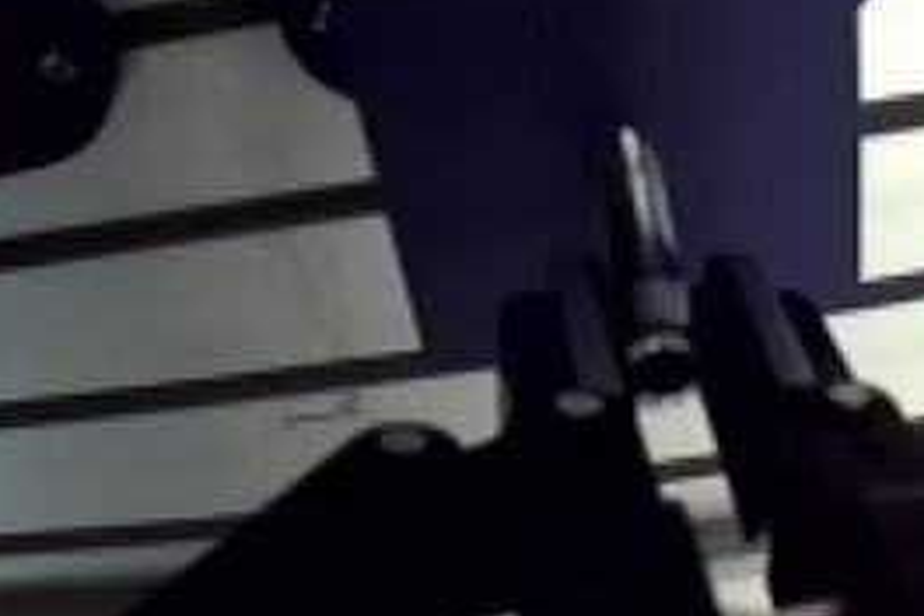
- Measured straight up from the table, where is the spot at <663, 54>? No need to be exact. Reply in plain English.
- Its height is 0.07 metres.
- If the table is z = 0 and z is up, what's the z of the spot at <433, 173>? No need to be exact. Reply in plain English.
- Its height is 0.07 metres.
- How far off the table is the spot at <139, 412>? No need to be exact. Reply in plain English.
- Its height is 0.00 metres.
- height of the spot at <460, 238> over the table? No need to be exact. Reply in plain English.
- It's 0.07 metres up.
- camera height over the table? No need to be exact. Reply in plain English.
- The camera is at 0.24 metres.
